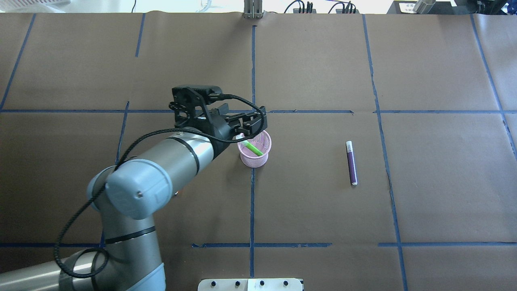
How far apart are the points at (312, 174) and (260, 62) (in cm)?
42.1
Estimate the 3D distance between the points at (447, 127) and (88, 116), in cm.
112.9
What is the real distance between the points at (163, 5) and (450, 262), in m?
1.351
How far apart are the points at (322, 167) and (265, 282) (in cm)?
35.1
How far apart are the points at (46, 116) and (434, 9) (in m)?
1.427
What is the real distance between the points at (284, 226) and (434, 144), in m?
0.523
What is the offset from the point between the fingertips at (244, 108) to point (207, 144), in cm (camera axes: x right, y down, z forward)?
-5.1, 7.8, -16.0
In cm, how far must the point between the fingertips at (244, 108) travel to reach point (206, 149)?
19.2
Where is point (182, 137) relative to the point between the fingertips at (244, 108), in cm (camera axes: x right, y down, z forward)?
-8.6, 6.7, -17.8
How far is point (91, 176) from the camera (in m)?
0.820
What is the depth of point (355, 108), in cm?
90.5
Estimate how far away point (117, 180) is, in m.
0.352
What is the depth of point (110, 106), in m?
0.897
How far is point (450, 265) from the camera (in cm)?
74.1
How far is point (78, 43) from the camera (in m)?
0.980
